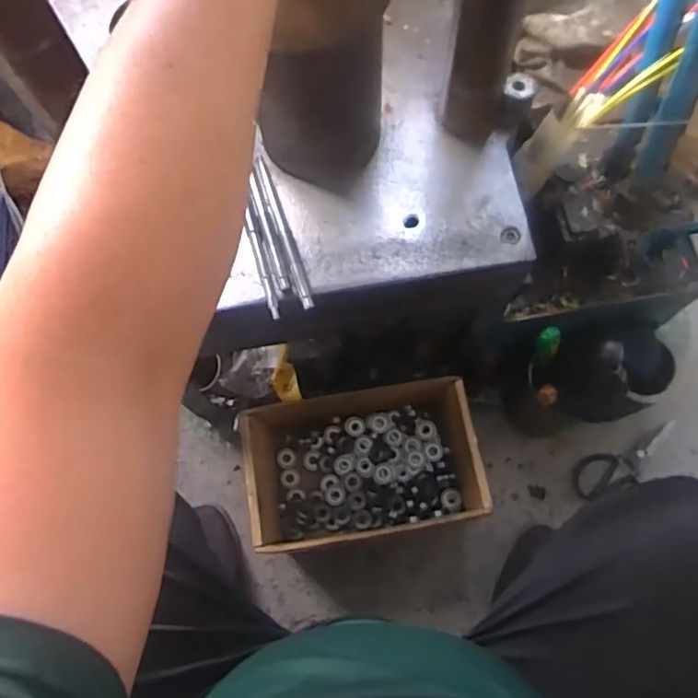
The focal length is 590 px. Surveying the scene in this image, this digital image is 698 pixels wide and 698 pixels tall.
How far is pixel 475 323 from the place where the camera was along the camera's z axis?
0.738 m

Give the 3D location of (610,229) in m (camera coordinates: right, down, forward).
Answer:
(0.313, -0.143, 0.703)

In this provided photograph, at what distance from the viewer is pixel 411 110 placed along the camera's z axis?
657 mm

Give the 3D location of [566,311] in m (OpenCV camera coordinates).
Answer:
(0.288, -0.049, 0.778)

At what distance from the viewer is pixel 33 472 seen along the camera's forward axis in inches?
8.55

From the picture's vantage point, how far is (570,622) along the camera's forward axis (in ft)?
1.757

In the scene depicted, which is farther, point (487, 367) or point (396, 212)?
point (487, 367)

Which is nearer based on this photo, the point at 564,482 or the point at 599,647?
the point at 599,647

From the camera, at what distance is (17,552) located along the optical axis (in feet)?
0.690

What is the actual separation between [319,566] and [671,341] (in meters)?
0.704

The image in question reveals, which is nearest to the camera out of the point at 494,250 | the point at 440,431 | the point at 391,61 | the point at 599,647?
the point at 599,647

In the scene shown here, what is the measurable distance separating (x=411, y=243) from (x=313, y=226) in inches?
4.05

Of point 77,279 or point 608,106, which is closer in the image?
point 77,279

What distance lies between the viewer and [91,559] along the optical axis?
225mm

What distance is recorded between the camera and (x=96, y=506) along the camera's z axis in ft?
0.754

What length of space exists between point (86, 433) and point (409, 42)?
625 mm

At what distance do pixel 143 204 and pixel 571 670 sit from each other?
0.540 meters

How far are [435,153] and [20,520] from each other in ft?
1.821

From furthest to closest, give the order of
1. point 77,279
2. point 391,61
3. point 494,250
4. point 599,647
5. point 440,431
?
1. point 440,431
2. point 391,61
3. point 494,250
4. point 599,647
5. point 77,279

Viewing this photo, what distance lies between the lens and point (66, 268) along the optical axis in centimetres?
22.8

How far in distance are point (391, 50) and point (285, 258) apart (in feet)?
0.947

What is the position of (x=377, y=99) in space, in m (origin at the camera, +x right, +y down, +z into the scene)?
(0.028, -0.251, 0.592)

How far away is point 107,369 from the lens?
0.765 feet
